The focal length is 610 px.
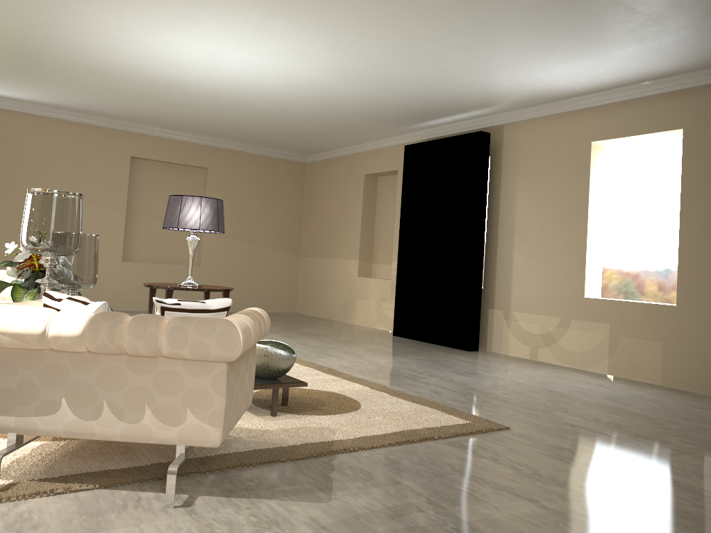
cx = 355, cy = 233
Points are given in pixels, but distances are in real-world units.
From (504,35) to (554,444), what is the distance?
2.68 metres

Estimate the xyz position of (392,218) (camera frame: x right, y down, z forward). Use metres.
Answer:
(0.47, -0.19, 7.83)

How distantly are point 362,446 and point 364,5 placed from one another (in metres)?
2.65

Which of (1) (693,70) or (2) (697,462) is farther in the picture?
(1) (693,70)

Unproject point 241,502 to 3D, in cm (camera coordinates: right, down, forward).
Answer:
(-35, 82, 188)

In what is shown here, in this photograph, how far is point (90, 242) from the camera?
3031 mm

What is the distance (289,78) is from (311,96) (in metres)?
0.58

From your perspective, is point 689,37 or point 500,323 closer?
point 689,37

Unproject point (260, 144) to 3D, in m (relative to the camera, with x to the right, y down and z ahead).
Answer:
(-1.35, -1.25, 8.67)

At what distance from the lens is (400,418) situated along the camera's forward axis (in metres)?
3.00

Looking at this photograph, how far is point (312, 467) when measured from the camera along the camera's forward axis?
7.37 feet

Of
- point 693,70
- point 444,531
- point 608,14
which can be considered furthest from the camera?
point 693,70

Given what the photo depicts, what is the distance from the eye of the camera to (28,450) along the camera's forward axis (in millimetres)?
2180

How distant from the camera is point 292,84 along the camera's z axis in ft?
18.5

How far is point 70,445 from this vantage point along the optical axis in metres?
2.27

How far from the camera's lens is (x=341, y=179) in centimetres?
846

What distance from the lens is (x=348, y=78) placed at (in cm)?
535

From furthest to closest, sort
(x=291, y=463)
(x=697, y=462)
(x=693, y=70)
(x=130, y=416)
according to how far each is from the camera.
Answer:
(x=693, y=70), (x=697, y=462), (x=291, y=463), (x=130, y=416)

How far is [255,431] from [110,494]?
0.80 metres

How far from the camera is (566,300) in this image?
17.6 ft

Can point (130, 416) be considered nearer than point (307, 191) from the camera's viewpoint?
Yes

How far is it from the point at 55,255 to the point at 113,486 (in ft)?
4.05

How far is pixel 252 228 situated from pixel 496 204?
389cm
